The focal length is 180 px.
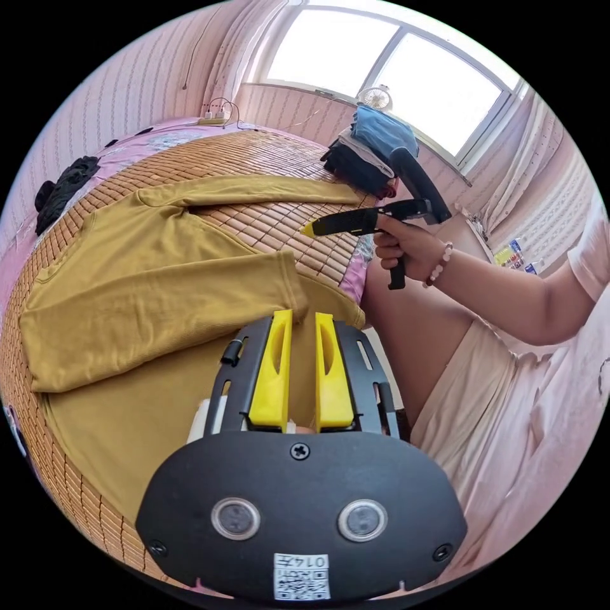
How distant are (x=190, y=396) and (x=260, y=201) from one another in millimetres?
397

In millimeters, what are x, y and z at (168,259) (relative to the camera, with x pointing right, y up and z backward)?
(-220, 82, -225)

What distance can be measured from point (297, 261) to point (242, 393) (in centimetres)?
27.2

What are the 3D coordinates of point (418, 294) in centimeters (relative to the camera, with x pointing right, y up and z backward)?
(20.3, 3.1, -29.2)

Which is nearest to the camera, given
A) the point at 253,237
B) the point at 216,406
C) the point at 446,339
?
the point at 216,406

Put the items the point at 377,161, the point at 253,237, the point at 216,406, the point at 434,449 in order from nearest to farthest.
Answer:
the point at 216,406, the point at 434,449, the point at 253,237, the point at 377,161

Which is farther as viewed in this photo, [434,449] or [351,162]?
[351,162]

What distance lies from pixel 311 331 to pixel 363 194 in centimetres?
61.0

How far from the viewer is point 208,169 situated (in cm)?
38.7

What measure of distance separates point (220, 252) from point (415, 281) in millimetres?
352

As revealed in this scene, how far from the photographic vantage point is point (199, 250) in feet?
0.818

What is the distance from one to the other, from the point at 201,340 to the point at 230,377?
0.149 m

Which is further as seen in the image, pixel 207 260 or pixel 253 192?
pixel 253 192

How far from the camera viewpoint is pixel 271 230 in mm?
327

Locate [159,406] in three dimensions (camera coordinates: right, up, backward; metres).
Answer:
(-0.166, -0.106, -0.143)

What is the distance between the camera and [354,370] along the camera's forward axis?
8.0 centimetres

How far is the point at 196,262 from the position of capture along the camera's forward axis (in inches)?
8.93

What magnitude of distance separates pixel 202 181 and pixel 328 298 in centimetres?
42.9

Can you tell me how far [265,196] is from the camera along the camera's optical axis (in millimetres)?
357

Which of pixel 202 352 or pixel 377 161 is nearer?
pixel 202 352

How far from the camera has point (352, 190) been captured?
1.831ft

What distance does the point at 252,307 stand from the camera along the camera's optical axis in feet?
0.767

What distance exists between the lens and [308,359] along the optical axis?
23.1 cm
